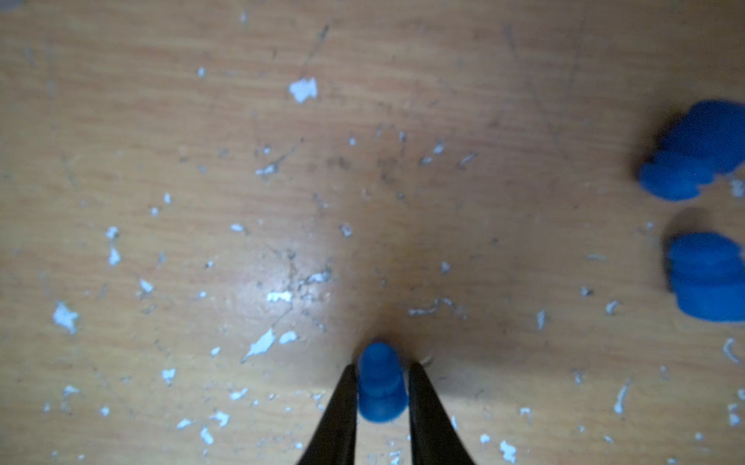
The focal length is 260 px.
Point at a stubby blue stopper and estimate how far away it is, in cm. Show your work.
Pixel: (384, 399)
Opposite edges: (358, 383), (403, 382)
Size in pixels = sqrt((403 - 358)^2 + (383 - 382)^2) = 45 px
Physical size: about 1.5 cm
Depth = focal length * physical size / size in pixels = 260 * 1.5 / 45 = 8.7 cm
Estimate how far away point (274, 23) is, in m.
0.068
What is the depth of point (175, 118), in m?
0.076
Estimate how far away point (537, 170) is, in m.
0.075
